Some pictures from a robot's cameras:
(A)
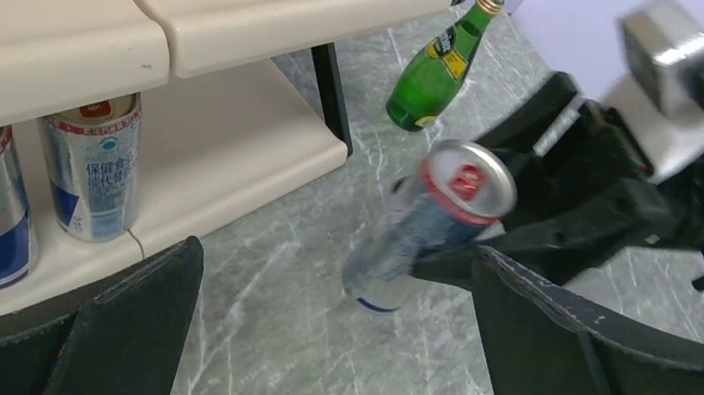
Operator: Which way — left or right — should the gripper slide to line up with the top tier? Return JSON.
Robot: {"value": "left"}
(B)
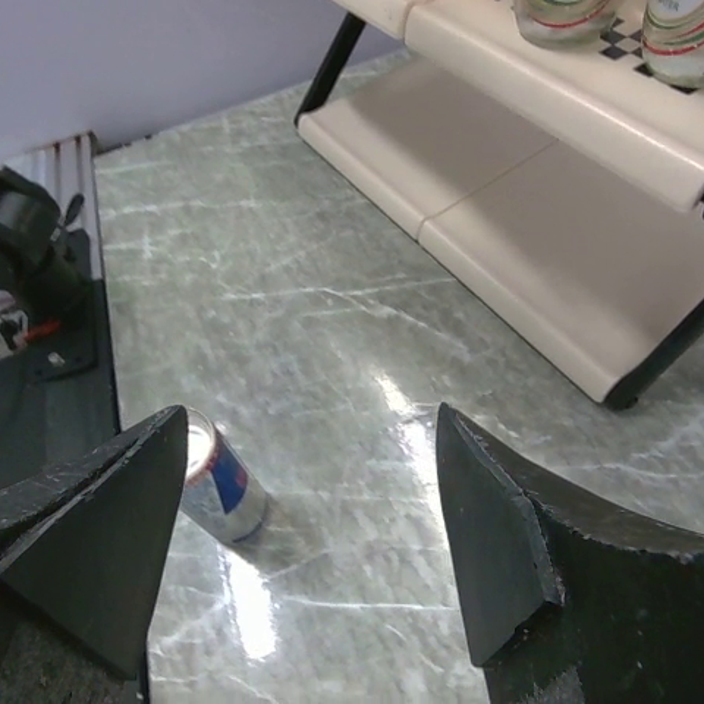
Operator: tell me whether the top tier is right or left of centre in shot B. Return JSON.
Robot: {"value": "right"}
